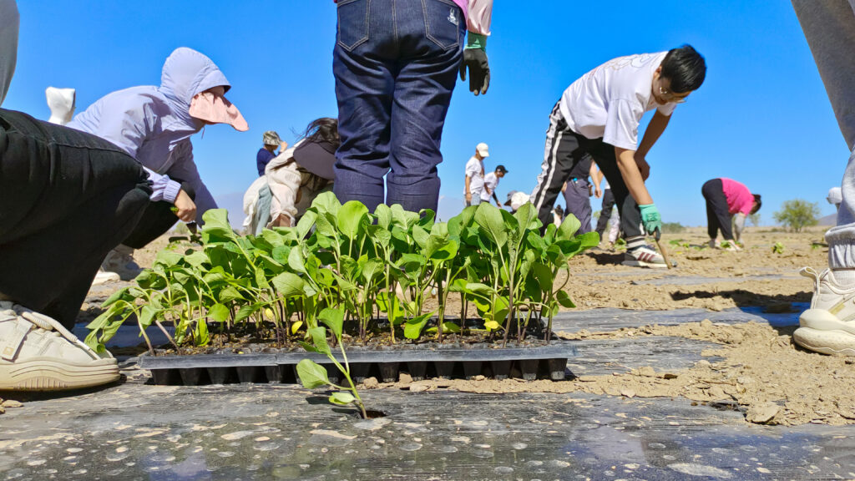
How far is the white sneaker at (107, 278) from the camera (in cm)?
430.5
